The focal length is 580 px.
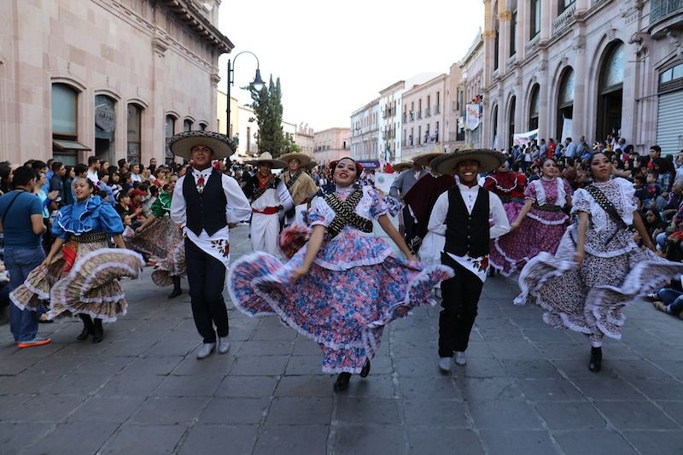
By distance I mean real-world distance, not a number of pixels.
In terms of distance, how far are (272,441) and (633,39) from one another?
17348mm

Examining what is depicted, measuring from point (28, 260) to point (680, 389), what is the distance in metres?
6.04

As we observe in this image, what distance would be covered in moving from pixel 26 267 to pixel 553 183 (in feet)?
22.0

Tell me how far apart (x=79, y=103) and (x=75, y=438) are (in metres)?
14.5

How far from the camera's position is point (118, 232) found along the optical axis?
5914mm

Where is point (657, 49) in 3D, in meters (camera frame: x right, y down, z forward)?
(8.77, -4.95, 16.08)

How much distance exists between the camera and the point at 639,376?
4855 millimetres

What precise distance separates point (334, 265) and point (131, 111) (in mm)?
17762

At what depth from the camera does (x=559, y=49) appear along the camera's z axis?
24.5 m

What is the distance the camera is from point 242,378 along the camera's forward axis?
484 cm

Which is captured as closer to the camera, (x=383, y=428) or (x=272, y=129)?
(x=383, y=428)

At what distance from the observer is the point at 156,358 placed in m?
5.39

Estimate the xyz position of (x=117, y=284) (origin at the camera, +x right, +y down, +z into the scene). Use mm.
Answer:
(-2347, 599, 6074)

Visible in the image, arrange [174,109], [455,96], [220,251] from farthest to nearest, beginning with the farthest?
1. [455,96]
2. [174,109]
3. [220,251]

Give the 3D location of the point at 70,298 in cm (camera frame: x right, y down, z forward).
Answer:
(-266, 70, 570)

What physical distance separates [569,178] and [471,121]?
102 ft

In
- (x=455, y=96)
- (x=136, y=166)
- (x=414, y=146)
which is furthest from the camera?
(x=414, y=146)

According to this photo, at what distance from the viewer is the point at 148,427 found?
3883 millimetres

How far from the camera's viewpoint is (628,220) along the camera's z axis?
16.7ft

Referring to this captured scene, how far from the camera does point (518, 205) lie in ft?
30.3

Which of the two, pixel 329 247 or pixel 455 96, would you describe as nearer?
pixel 329 247

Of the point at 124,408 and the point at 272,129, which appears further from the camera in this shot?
the point at 272,129

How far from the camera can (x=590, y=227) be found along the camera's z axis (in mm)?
5215
